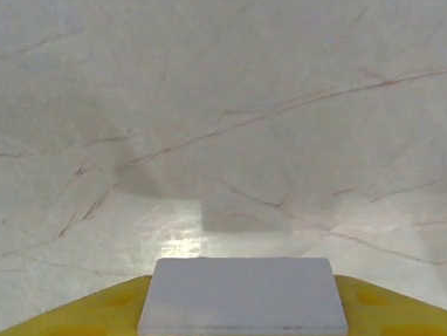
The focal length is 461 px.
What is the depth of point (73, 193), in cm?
11.5
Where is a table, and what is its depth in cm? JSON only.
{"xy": [224, 22], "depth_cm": 10.2}
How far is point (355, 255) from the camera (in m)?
0.12
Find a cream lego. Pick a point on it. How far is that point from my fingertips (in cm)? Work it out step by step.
Where the fingertips would meet: at (242, 303), depth: about 9.3 cm
Cream lego: at (244, 296), depth: about 7.6 cm
Forward = object depth - fingertip depth = 7.6 - 9.3 = -1.7 cm
Right of the fingertips: about 0.0 cm
Down from the fingertips: about -0.7 cm
Straight-line distance = sqrt(forward^2 + right^2 + down^2) = sqrt((-1.7)^2 + 0.0^2 + (-0.7)^2) = 1.8 cm
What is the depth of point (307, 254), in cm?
11.9
